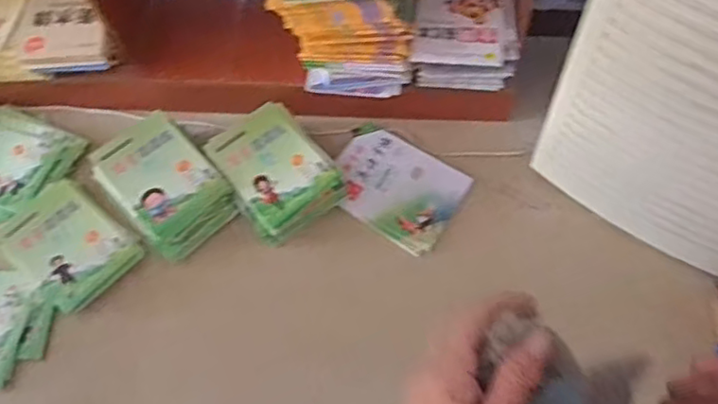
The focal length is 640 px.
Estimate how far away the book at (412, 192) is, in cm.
150.8
